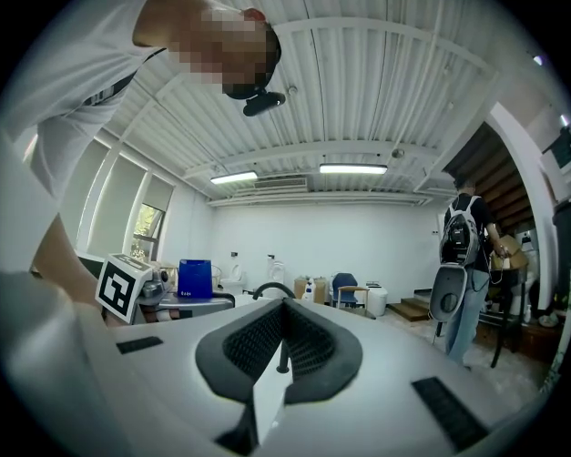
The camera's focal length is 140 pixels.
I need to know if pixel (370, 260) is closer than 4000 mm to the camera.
Yes
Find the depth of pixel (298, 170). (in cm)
275.8
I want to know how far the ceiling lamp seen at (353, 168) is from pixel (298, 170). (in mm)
1149
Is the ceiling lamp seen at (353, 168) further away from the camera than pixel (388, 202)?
No
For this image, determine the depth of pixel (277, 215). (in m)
3.630
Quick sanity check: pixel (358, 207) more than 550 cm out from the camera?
No
